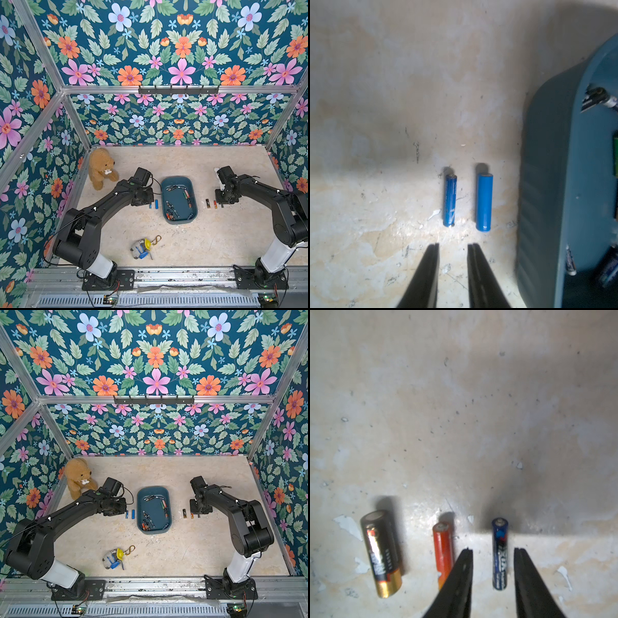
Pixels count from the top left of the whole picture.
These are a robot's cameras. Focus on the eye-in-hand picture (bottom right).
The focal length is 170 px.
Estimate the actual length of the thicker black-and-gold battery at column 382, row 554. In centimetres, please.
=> 4.9
